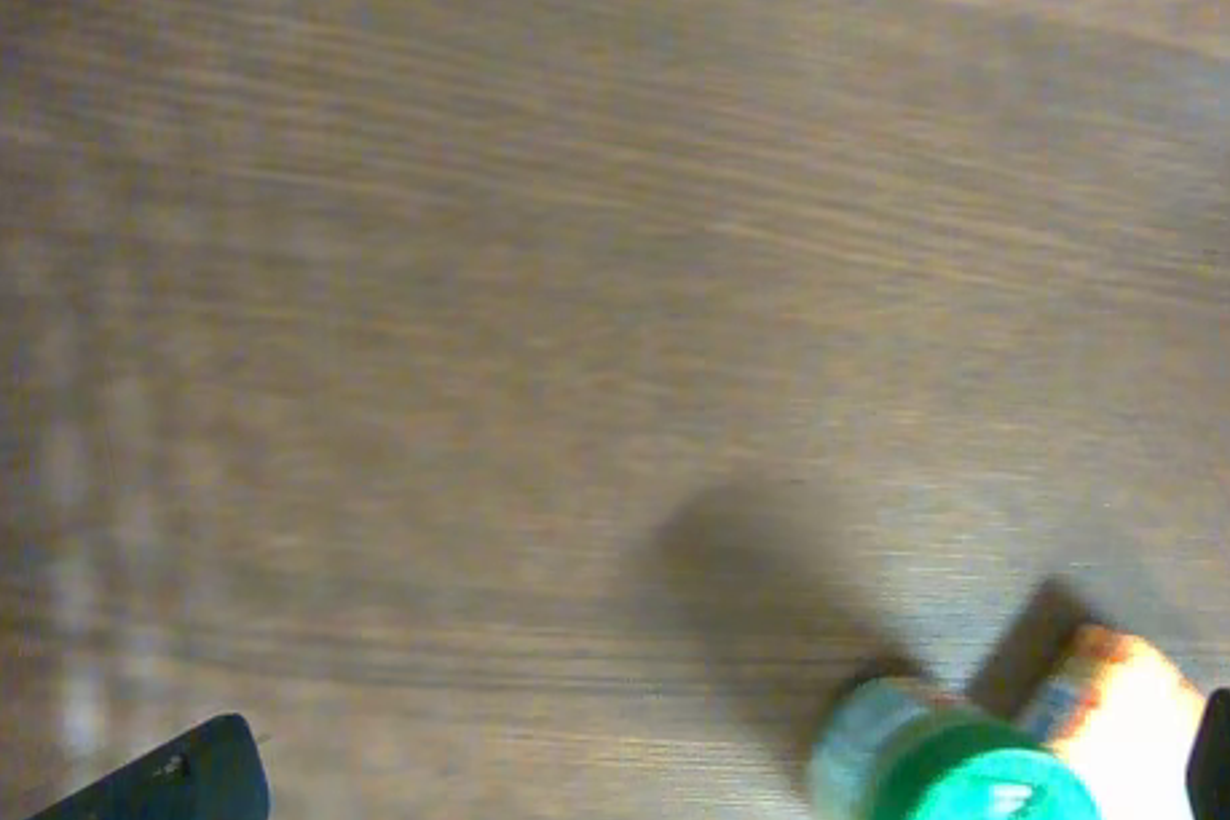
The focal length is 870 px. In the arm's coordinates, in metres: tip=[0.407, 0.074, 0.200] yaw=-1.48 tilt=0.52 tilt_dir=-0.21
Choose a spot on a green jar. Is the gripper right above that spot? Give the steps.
Green jar: pixel (963, 818)
Going straight down, the gripper lands at: (599, 572)
Gap right in the picture ≈ 0.095 m
Gap up in the picture ≈ -0.059 m
Picture right, in the arm's axes = (cos(yaw), sin(yaw)) = (cos(-1.48), sin(-1.48)) = (0.091, -0.996)
Picture up, in the arm's axes = (-sin(yaw), cos(yaw)) = (0.996, 0.091)
Move = gap right * picture right + gap up * picture up = 0.095 * (0.091, -0.996) + (-0.059) * (0.996, 0.091) = (-0.050, -0.100) m
New position = tip + move = (0.407, 0.074) + (-0.050, -0.100) = (0.357, -0.026) m
Distance to move = sqrt((-0.050)^2 + (-0.100)^2) = 0.112 m
Lined up (within 0.02 m)? 0.112 >= 0.02, so no
